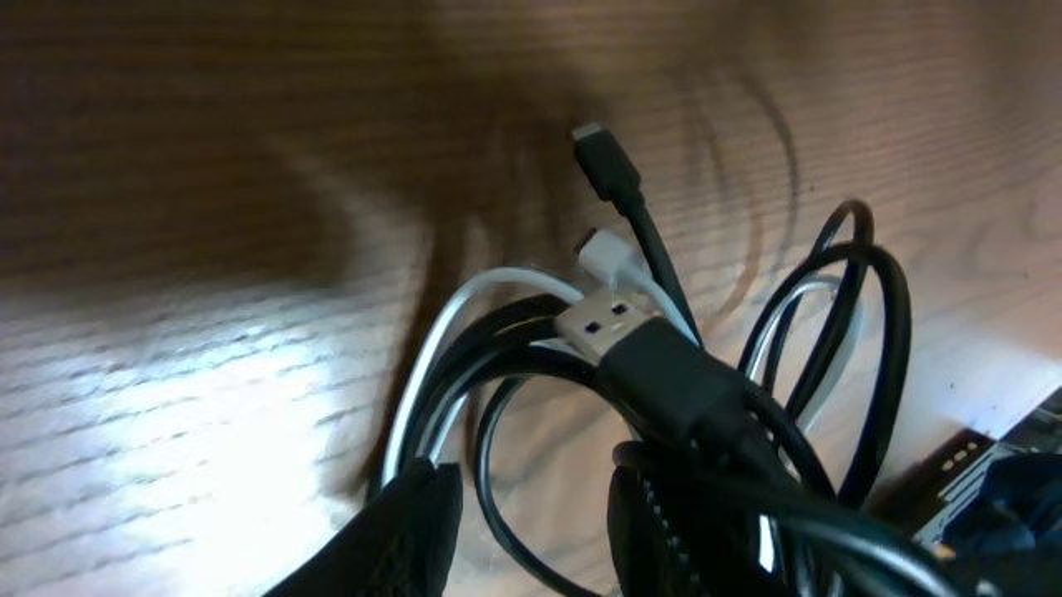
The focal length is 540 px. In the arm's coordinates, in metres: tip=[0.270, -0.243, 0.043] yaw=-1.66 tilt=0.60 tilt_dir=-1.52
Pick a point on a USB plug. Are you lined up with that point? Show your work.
USB plug: pixel (606, 315)
Spot straight below the gripper: (421, 375)
Offset right in the image: about 0.020 m
Offset up in the image: about 0.028 m
Image right, in the arm's axes = (cos(yaw), sin(yaw)) = (cos(-1.66), sin(-1.66)) = (-0.089, -0.996)
Image up, in the arm's axes = (-sin(yaw), cos(yaw)) = (0.996, -0.089)
Move = offset right * image right + offset up * image up = 0.020 * (-0.089, -0.996) + 0.028 * (0.996, -0.089) = (0.026, -0.022) m
New position = tip + move = (0.270, -0.243) + (0.026, -0.022) = (0.296, -0.265) m
Length of the move = sqrt(0.026^2 + (-0.022)^2) = 0.034 m
Lined up (within 0.02 m)? 0.034 >= 0.02, so no
